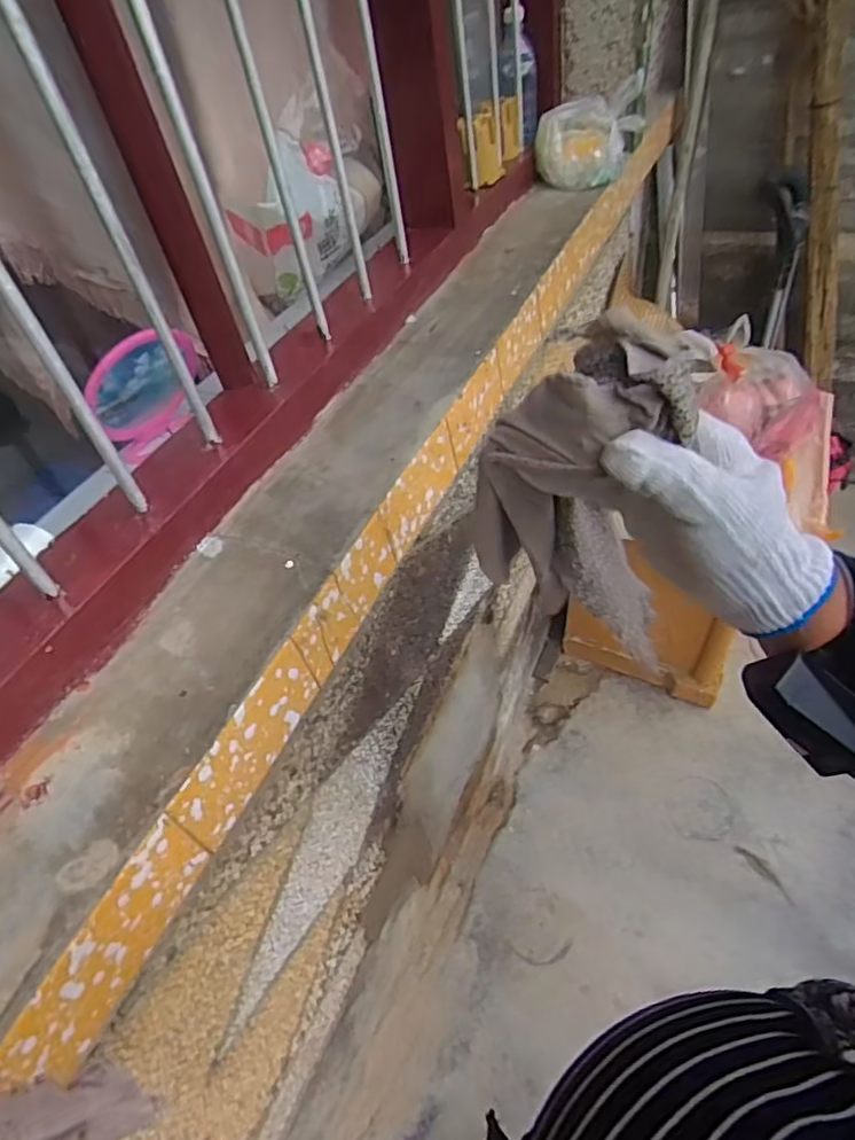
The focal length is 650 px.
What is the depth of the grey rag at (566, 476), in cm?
44.6
